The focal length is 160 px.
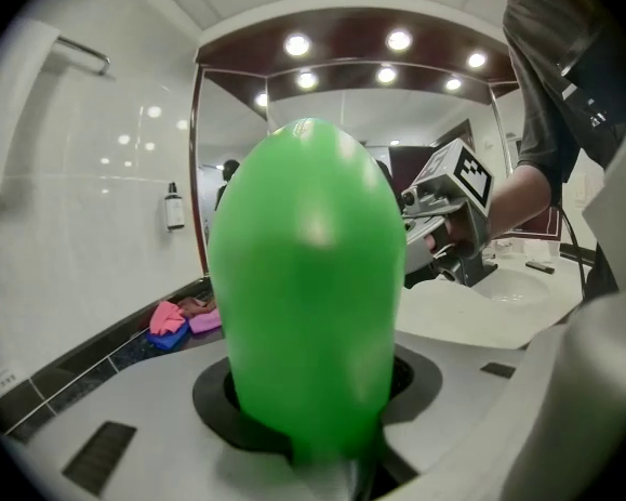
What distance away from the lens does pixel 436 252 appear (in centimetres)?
14.2

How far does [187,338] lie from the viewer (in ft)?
1.250

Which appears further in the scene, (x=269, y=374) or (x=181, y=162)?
(x=181, y=162)

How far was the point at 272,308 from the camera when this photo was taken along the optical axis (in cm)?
5.0

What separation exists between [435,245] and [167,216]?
688 millimetres

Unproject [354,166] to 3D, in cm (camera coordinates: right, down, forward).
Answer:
(1.6, -3.2, 5.7)

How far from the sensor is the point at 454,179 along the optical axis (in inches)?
4.44

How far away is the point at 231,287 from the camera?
2.19 inches

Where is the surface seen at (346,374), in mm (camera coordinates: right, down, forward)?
(12, 45, 50)

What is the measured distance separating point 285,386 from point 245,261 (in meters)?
0.048

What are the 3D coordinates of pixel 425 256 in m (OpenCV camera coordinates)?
(0.110, 0.007, 0.141)

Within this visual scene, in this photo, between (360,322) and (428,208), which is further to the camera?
(428,208)

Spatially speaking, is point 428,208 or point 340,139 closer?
point 340,139

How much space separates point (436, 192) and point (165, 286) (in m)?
0.748

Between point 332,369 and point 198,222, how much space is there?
76.2 centimetres

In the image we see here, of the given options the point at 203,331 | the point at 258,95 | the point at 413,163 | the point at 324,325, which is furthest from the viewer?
the point at 413,163

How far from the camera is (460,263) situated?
15.1cm

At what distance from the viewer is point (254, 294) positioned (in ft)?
0.170

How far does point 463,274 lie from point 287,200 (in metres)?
0.212

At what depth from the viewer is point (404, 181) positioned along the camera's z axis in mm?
1884

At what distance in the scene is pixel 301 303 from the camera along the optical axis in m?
0.049

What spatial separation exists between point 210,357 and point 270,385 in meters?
0.036

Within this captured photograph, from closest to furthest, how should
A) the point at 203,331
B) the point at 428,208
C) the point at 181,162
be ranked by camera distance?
the point at 428,208 → the point at 203,331 → the point at 181,162
